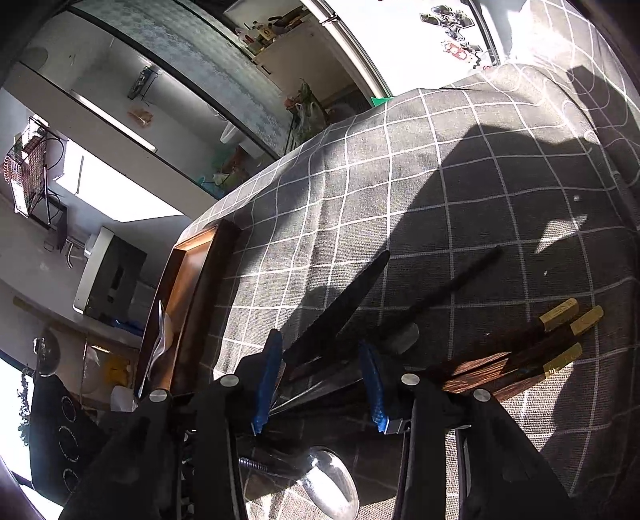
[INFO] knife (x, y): (x=340, y=308)
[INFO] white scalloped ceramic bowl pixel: not in this picture
